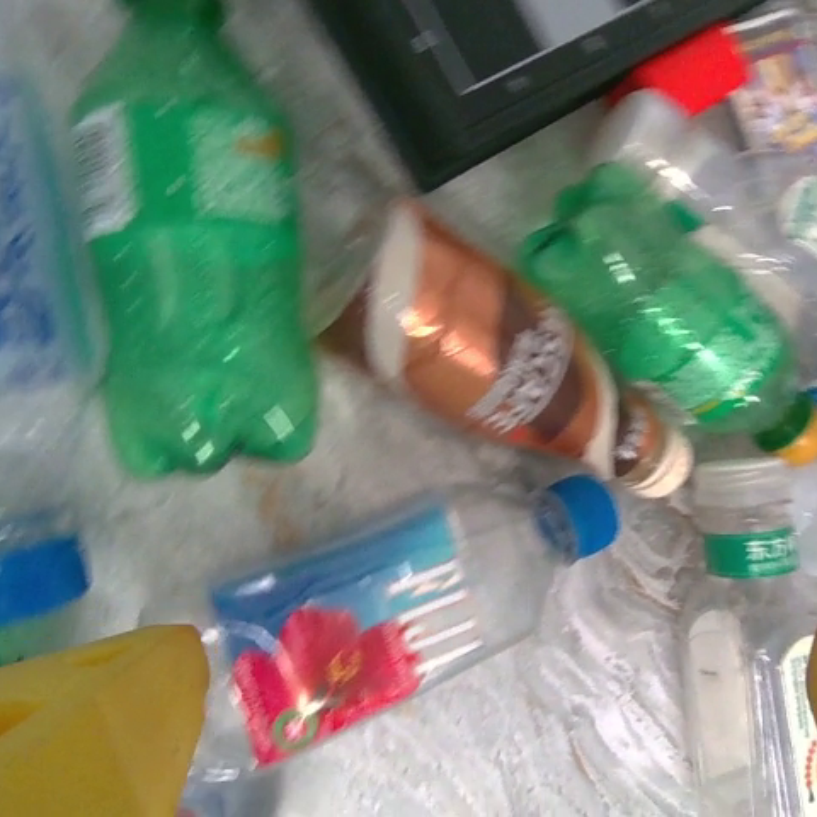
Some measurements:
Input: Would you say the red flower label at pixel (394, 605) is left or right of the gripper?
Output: left
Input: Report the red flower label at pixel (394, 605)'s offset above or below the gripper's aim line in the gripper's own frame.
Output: down by 6.9 cm
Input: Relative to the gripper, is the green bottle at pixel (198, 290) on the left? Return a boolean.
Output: true
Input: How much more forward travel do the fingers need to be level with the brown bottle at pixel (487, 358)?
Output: roughly 12.9 cm
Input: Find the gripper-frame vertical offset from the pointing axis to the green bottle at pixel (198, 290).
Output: up by 2.2 cm
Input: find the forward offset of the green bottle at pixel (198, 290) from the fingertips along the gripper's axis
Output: roughly 11.2 cm
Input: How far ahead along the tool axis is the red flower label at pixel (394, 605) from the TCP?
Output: roughly 8.8 cm
